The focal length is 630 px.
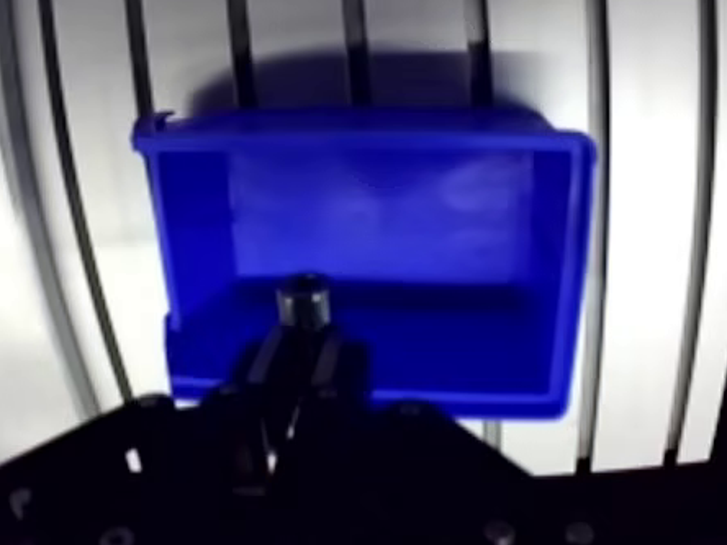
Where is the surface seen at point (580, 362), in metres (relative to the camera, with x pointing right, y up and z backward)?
(0.105, -0.044, -0.292)

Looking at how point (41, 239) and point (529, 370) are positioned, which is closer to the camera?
point (529, 370)

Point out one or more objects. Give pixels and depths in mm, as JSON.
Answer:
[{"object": "broad black housing", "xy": [369, 498], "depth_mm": 100}]

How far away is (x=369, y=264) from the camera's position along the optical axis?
28.2 cm

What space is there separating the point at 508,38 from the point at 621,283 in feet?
0.401

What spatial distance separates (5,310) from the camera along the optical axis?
310 mm

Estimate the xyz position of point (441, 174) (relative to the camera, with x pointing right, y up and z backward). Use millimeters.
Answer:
(33, 42, -262)

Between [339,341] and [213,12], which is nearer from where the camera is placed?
[339,341]

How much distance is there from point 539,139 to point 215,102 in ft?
0.486

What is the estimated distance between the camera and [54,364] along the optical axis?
1.042ft

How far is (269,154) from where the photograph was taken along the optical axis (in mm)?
268

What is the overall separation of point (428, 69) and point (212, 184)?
0.104 meters

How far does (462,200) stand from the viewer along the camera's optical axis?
26.5 centimetres

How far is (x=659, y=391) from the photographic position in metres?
0.290

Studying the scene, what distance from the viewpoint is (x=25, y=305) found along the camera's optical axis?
307mm

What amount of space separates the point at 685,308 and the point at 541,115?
120mm

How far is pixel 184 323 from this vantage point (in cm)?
26.8

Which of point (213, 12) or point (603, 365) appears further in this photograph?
point (603, 365)
